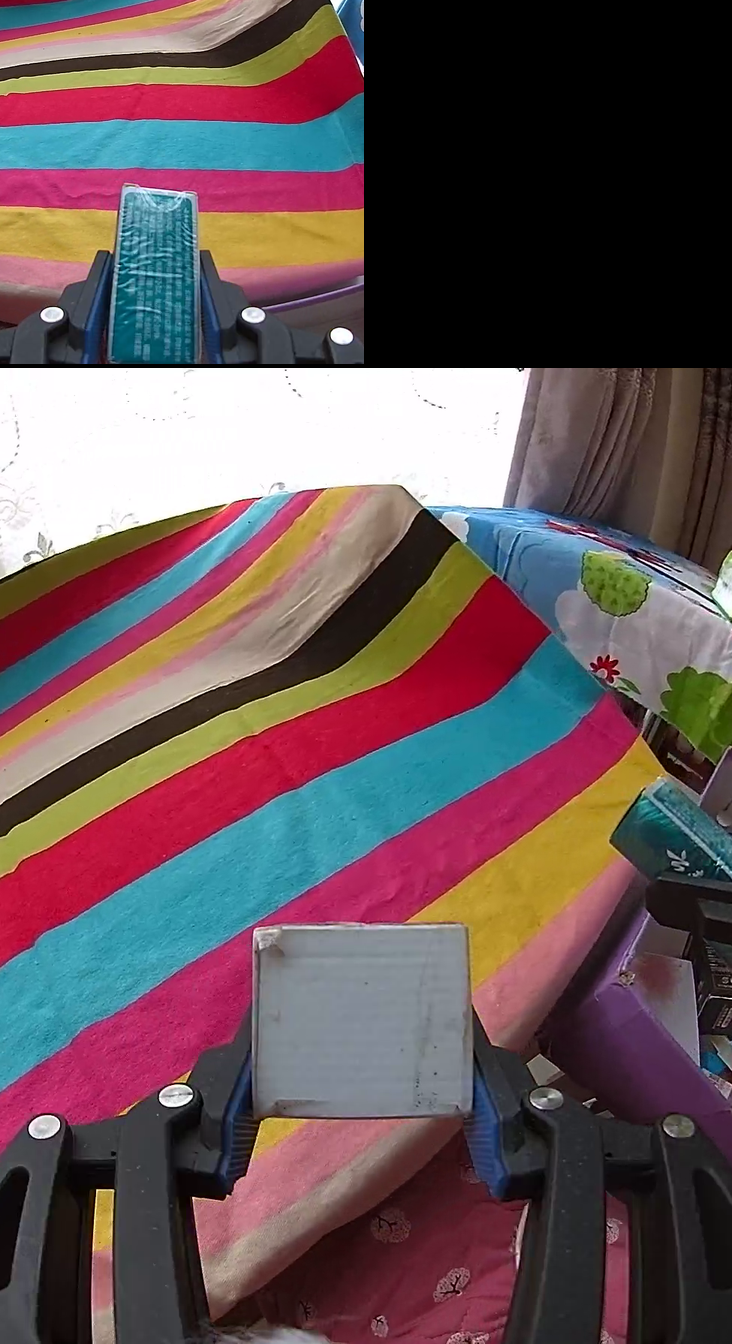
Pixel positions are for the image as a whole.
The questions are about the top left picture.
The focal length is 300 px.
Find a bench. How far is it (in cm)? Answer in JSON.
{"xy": [101, 120], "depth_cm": 29.6}
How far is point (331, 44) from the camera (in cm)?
24.8
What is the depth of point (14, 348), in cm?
6.0
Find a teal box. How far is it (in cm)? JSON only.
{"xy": [155, 276], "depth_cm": 9.5}
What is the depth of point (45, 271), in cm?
19.3
